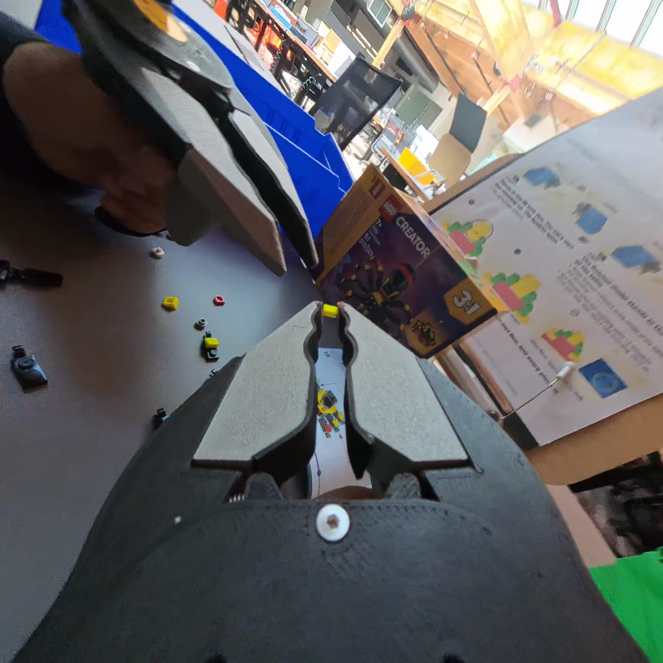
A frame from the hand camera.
Distance from the blue bin located at x=287, y=118 to point x=7, y=144? 364 millimeters
Compare the depth of the small yellow brick located at x=330, y=310 and the blue bin located at x=287, y=118. Which is farther? the blue bin
Is the camera closer to point x=583, y=328 than to point x=554, y=48? Answer yes or no. yes
ok so point x=603, y=506 and point x=579, y=99, which one is further away from the camera in this shot point x=579, y=99
What's the depth to point x=279, y=482? 72 millimeters
how far away is point x=583, y=328 from point x=554, y=48 7864 millimeters
how far away is point x=401, y=133 from the camera in this shot 4517 millimeters
